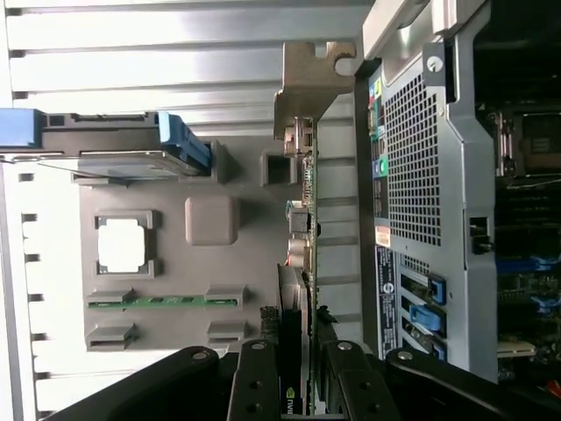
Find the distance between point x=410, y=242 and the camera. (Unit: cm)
25.3 centimetres.
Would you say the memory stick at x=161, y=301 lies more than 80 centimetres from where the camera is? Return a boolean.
False
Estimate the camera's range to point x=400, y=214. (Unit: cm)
27.1 centimetres.
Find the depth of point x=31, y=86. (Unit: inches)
13.4 inches.
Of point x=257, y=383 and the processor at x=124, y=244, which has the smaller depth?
Point x=257, y=383.
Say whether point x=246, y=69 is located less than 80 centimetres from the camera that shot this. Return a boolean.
True
